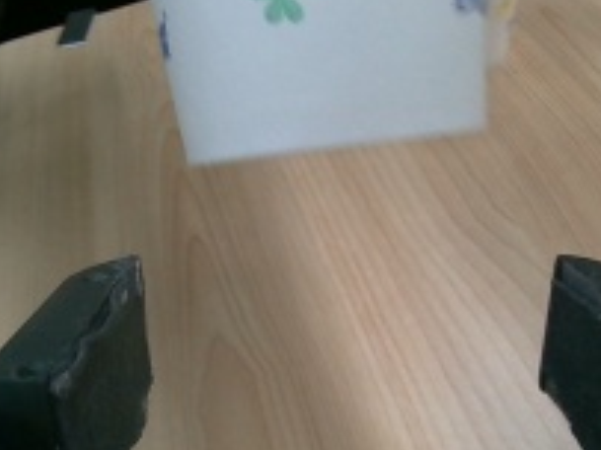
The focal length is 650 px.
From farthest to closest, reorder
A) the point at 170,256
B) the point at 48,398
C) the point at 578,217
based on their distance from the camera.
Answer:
1. the point at 170,256
2. the point at 578,217
3. the point at 48,398

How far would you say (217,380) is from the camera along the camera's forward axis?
0.235m

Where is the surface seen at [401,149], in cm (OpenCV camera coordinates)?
(4.8, -3.6, 31.1)

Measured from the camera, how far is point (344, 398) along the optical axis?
0.726 ft

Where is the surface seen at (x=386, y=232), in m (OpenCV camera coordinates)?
(0.036, 0.003, 0.274)

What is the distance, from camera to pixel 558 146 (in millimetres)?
294

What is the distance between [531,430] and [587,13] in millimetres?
262

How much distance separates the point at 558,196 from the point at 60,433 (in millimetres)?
249

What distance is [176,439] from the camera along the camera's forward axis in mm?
220

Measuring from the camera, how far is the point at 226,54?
0.319ft

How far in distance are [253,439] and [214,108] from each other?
146 millimetres

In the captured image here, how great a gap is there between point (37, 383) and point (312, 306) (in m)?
0.193

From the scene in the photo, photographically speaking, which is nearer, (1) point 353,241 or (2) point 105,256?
(1) point 353,241

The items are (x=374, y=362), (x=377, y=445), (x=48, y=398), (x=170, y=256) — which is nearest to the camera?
(x=48, y=398)

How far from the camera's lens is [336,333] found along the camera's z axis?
24.2 cm

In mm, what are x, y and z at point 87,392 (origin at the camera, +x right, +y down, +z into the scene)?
(-24, 19, 70)

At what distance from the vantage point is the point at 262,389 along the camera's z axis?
0.229 metres

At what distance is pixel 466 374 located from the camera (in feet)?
0.721

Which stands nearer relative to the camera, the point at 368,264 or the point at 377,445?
the point at 377,445

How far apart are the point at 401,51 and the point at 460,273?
17.0cm

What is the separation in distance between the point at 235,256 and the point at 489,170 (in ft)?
0.392

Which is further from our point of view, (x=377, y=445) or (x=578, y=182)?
(x=578, y=182)

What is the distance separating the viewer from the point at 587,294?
0.088 meters
